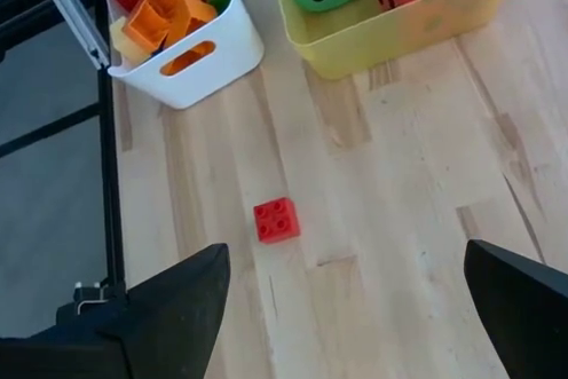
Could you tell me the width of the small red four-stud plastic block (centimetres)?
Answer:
3.5
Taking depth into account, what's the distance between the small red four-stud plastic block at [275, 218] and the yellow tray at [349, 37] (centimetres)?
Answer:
16.5
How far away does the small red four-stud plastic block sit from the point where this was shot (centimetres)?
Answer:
32.2
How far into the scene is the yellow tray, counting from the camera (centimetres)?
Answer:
31.3
